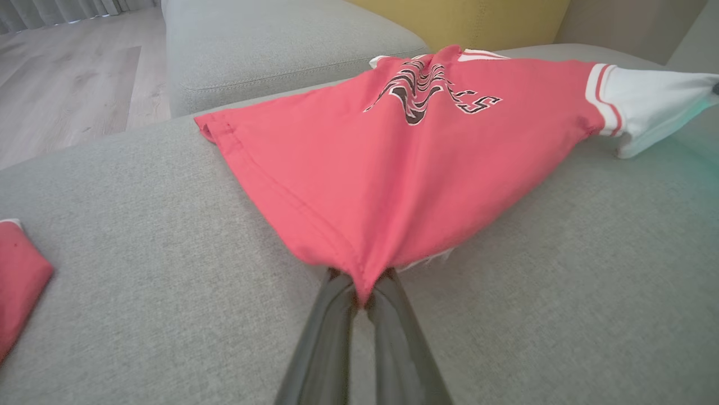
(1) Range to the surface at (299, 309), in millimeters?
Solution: 151
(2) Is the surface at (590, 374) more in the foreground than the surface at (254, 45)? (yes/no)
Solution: Yes
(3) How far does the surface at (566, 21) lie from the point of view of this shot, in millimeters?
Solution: 653
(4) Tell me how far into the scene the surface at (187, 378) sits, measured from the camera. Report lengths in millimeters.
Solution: 129
